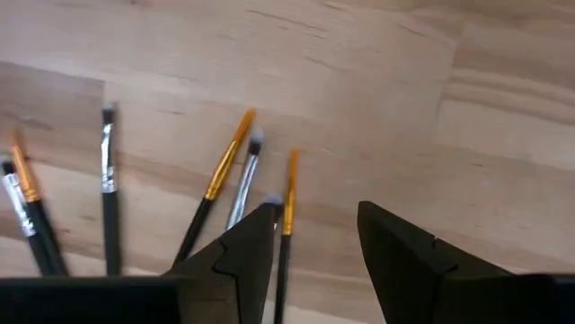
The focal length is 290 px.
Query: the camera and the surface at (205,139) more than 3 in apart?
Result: Yes.
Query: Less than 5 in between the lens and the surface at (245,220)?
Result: Yes.
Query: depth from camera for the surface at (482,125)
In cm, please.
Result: Looks like 11.2 cm.
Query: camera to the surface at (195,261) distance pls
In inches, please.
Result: Somewhere near 2.5 in.
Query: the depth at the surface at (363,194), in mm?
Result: Around 124 mm.
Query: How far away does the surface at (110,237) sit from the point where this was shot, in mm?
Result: About 142 mm from the camera.
